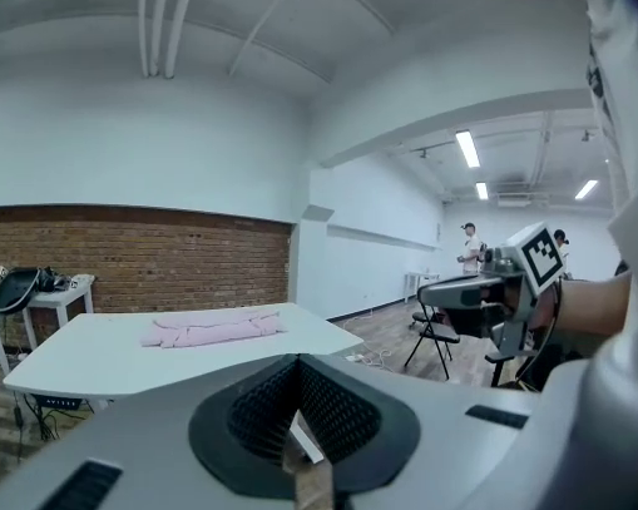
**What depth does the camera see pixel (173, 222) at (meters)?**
1.428 m.

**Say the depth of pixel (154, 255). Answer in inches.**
52.2 in.

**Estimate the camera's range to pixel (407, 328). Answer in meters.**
2.738 m.

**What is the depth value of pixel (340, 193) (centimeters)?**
267.4 cm.

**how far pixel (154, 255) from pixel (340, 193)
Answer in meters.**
2.388 m.

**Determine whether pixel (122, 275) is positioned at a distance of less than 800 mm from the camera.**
No.

